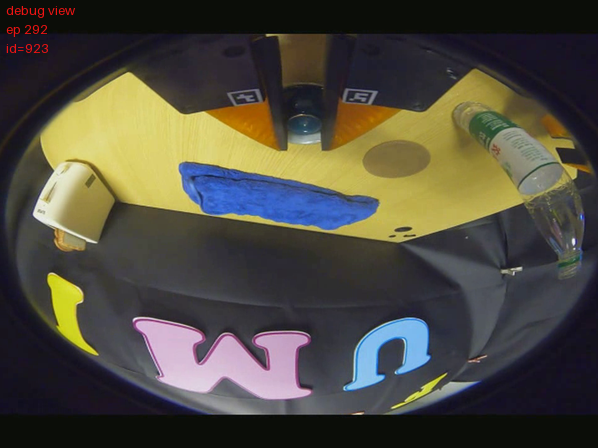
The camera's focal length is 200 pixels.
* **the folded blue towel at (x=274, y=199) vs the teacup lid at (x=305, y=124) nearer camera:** The teacup lid
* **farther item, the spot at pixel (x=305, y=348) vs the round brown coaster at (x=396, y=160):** The spot at pixel (x=305, y=348)
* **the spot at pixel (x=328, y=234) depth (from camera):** 558 mm
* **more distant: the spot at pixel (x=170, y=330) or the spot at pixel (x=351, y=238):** The spot at pixel (x=351, y=238)
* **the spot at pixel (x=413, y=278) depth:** 552 mm
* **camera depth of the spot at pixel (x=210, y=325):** 329 mm
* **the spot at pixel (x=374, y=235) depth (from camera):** 596 mm
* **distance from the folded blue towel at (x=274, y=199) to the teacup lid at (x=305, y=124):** 246 mm
